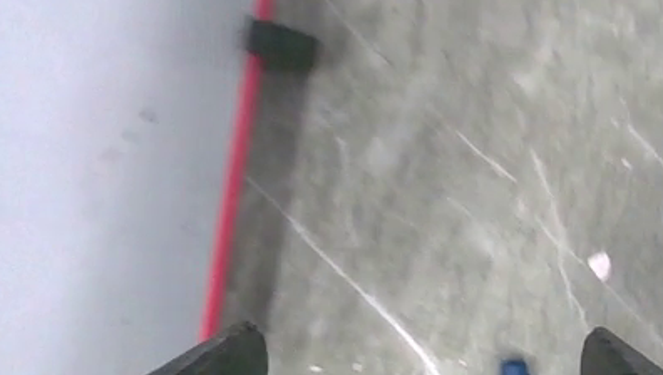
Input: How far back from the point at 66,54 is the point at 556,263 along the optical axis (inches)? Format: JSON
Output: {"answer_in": 1.6}
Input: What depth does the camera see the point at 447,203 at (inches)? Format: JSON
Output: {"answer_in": 11.7}
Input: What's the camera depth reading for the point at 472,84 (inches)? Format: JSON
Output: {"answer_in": 11.8}
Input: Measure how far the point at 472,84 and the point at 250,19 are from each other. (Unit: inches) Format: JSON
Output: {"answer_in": 3.6}
